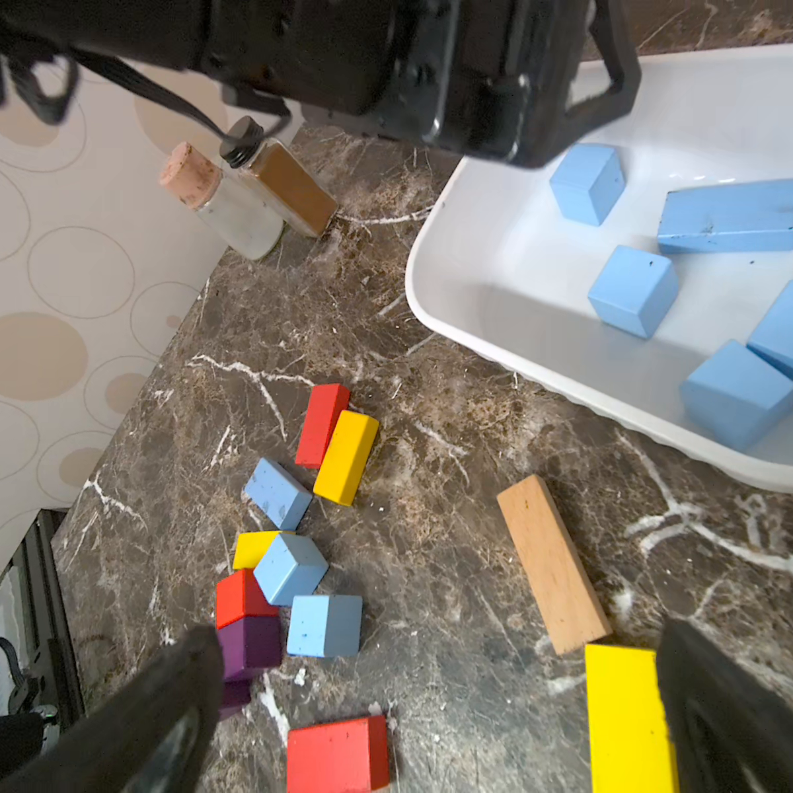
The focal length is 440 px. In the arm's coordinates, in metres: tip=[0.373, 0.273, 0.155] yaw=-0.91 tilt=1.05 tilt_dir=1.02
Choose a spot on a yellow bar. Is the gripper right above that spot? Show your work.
Yellow bar: pixel (623, 714)
Spot straight below the gripper: (593, 647)
Error right in the image ~ 0.009 m
Error up in the image ~ -0.023 m
Image right, in the arm's axes = (cos(yaw), sin(yaw)) = (cos(-0.91), sin(-0.91)) = (0.614, -0.790)
Image up, in the arm's axes = (-sin(yaw), cos(yaw)) = (0.790, 0.614)
Move = error right * image right + error up * image up = 0.009 * (0.614, -0.790) + (-0.023) * (0.790, 0.614) = (-0.013, -0.021) m
Target = tip + move = (0.373, 0.273) + (-0.013, -0.021) = (0.360, 0.252) m
Distance to move = sqrt((-0.013)**2 + (-0.021)**2) = 0.025 m
Lined up (within 0.02 m)? 0.025 >= 0.02, so no
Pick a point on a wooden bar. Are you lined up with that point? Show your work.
Wooden bar: pixel (551, 564)
Spot straight below the gripper: (593, 647)
Error right in the image ~ -0.014 m
Error up in the image ~ 0.032 m
Image right, in the arm's axes = (cos(yaw), sin(yaw)) = (cos(-0.91), sin(-0.91)) = (0.614, -0.790)
Image up, in the arm's axes = (-sin(yaw), cos(yaw)) = (0.790, 0.614)
Move = error right * image right + error up * image up = -0.014 * (0.614, -0.790) + 0.032 * (0.790, 0.614) = (0.017, 0.031) m
Target = tip + move = (0.373, 0.273) + (0.017, 0.031) = (0.390, 0.304) m
Distance to move = sqrt(0.017**2 + 0.031**2) = 0.035 m
Lined up (within 0.02 m)? 0.035 >= 0.02, so no
